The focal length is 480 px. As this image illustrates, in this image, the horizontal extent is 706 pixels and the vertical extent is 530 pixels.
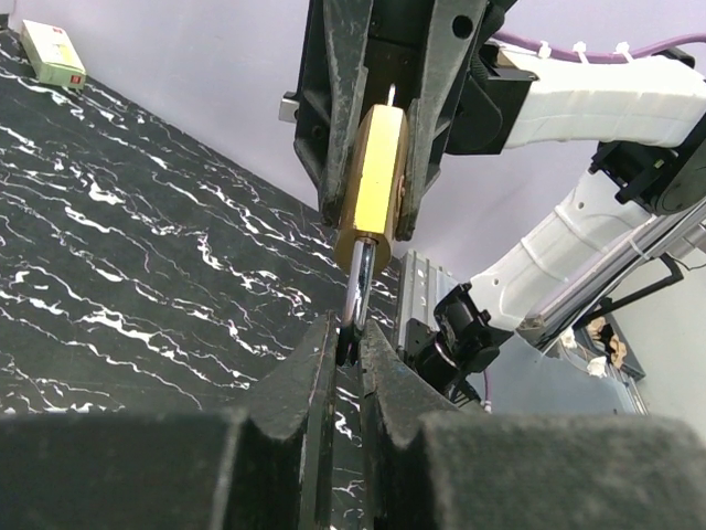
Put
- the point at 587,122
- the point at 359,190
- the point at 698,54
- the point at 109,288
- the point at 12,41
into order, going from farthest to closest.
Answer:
1. the point at 12,41
2. the point at 698,54
3. the point at 109,288
4. the point at 587,122
5. the point at 359,190

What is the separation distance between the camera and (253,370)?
0.51m

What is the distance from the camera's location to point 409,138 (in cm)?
16.1

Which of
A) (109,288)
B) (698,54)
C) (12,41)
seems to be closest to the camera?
(109,288)

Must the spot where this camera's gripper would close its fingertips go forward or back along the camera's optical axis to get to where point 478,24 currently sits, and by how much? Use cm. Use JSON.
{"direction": "forward", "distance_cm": 2.2}

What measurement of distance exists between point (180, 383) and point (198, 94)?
1.654ft

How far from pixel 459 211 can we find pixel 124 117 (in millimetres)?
554

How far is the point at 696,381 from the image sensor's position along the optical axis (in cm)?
247.7

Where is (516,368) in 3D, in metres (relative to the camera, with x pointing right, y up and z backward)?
(0.275, -0.173, -0.795)

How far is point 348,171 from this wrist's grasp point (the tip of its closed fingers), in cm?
4.9

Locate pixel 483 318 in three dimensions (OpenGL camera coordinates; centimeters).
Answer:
(15.0, -6.1, -54.7)

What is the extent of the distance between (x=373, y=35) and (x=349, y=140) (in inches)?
2.56

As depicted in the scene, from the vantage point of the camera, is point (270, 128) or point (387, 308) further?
point (270, 128)

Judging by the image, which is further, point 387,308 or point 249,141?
point 249,141

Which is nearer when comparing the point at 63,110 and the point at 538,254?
the point at 538,254

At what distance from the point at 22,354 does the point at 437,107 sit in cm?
40.0

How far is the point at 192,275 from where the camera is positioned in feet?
1.83

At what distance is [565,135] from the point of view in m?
0.36

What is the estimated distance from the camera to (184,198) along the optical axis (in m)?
0.65

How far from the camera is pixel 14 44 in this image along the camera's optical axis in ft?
2.28

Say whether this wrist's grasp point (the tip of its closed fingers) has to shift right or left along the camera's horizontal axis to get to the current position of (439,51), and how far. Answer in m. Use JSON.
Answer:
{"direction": "right", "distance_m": 0.033}

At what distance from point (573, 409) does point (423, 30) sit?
775mm

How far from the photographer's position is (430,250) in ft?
2.88

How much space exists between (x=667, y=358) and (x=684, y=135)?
282.0cm

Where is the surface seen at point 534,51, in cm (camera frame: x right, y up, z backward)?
(13.2, 15.5, -34.4)

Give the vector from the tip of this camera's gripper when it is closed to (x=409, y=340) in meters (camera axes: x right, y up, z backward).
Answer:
(0.083, -0.088, -0.527)

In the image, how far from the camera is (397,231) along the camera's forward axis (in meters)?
0.15
